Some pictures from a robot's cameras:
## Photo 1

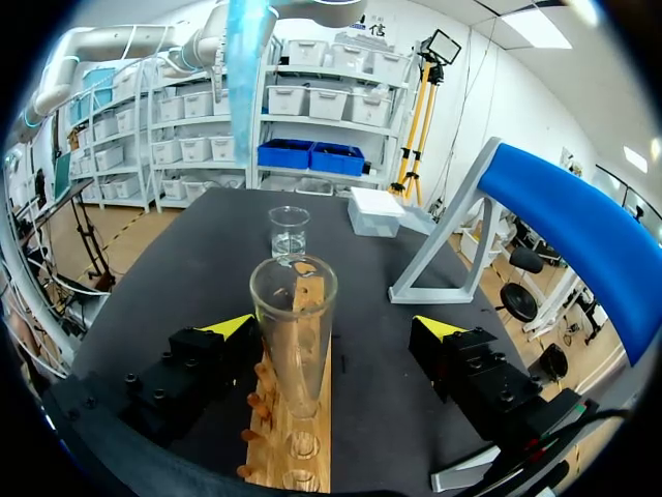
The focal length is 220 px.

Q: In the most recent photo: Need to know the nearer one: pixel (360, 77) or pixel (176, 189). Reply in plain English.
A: Of pixel (176, 189) and pixel (360, 77), the one nearer the lens is pixel (360, 77).
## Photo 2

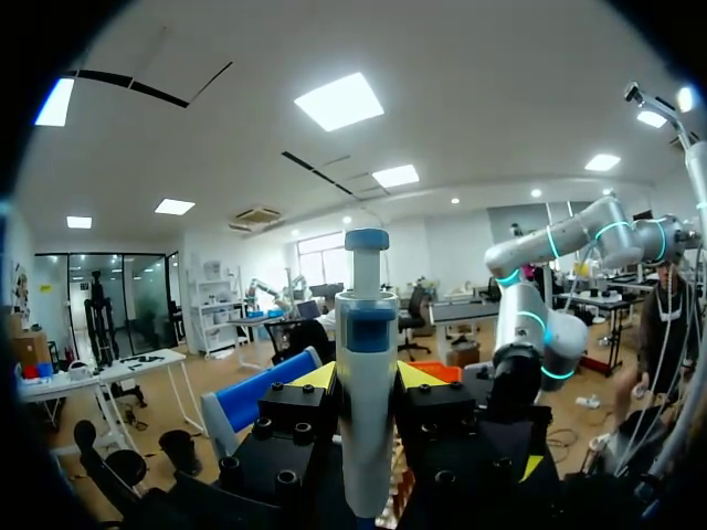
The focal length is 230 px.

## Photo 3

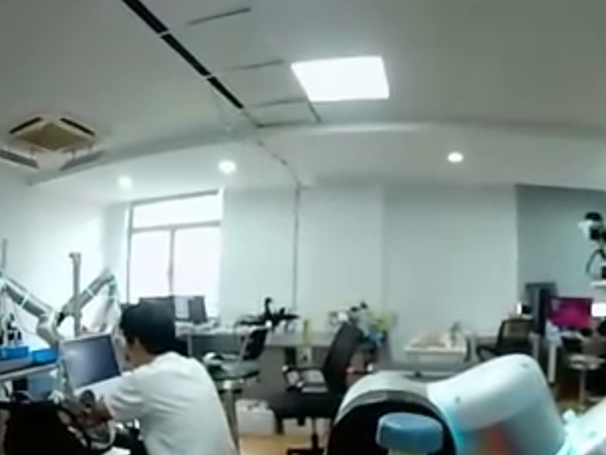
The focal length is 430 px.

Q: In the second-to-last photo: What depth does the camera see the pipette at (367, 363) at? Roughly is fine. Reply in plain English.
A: The pipette at (367, 363) is at a depth of 0.07 m.
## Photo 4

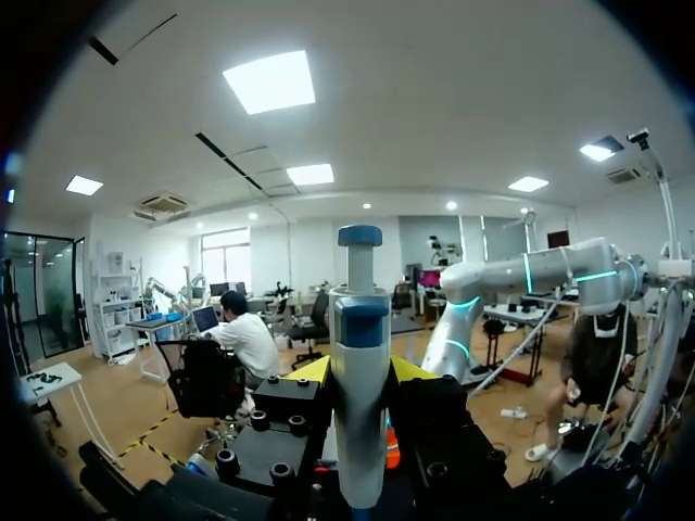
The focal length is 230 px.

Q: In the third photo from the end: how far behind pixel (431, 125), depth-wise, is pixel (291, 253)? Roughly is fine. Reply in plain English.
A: From the viewpoint, pixel (291, 253) is farther than pixel (431, 125) by approximately 4.35 m.
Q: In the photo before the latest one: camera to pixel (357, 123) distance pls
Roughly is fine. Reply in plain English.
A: In camera coordinates, pixel (357, 123) has a depth of 3.52 m.
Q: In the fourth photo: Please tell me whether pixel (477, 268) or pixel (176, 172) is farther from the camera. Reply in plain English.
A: Comparing pixel (477, 268) with pixel (176, 172), the object at greater depth is pixel (176, 172).
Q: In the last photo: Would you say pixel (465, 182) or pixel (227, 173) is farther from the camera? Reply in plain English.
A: Seen from the camera, of pixel (465, 182) and pixel (227, 173) the further one is pixel (465, 182).
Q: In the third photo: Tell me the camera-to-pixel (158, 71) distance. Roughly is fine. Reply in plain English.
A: Seen from the camera, pixel (158, 71) lies at a depth of 2.70 m.
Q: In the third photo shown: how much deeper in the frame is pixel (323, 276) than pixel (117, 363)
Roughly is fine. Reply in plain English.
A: Depth-wise, pixel (323, 276) exceeds pixel (117, 363) by 3.10 m.
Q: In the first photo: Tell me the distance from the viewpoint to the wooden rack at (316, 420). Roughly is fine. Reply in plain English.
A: The wooden rack at (316, 420) is at a depth of 0.11 m.
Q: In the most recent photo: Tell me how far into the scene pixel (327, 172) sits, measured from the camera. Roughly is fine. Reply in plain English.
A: The camera sees pixel (327, 172) at a depth of 2.90 m.
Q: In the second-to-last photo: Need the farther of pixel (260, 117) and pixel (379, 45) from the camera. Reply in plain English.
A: Of the pair pixel (260, 117) and pixel (379, 45), the one farther out is pixel (260, 117).
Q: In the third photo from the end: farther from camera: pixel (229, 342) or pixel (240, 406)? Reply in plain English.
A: In terms of distance to the camera, between pixel (229, 342) and pixel (240, 406) the larger belongs to pixel (229, 342).
